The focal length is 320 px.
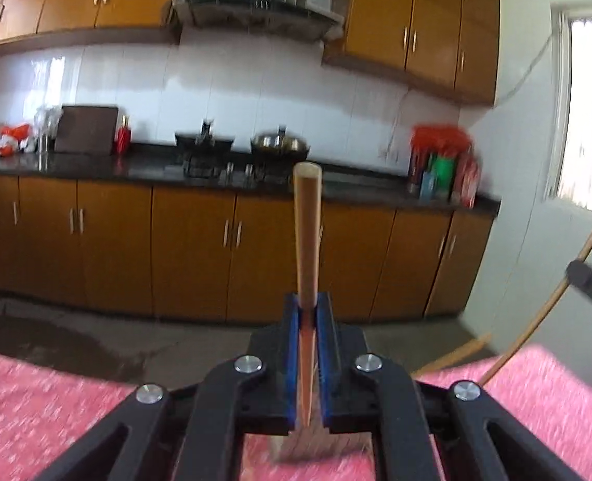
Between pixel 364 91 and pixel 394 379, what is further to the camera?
pixel 364 91

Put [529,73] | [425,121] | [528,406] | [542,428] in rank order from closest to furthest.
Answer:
[542,428], [528,406], [529,73], [425,121]

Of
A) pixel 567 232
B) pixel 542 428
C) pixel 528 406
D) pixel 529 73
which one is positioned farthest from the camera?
pixel 529 73

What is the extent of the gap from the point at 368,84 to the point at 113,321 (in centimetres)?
194.7

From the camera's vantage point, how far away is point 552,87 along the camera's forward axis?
3.775ft

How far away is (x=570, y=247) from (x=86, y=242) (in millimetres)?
2260

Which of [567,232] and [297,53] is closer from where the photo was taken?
[567,232]

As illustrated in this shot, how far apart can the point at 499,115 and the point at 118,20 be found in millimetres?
2172

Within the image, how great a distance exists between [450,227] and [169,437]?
174.4 centimetres

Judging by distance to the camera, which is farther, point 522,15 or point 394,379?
point 522,15

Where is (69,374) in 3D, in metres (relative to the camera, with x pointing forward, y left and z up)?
(0.962, 0.908, -0.547)

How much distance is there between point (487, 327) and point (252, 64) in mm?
2056

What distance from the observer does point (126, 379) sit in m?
1.048

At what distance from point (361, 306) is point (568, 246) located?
113.8 centimetres

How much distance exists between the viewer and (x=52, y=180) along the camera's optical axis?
1069 millimetres

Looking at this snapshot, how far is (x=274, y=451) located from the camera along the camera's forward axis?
32.9cm

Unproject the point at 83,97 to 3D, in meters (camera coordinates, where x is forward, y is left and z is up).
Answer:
(1.416, 1.248, 0.807)

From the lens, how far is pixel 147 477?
4.3cm

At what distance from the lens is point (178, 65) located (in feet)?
4.893

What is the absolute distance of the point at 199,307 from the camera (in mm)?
1431

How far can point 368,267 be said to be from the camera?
60.87 inches

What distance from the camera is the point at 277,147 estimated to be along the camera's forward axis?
1.409 meters

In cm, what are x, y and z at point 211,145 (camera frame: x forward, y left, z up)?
(134.0, 37.6, 41.6)
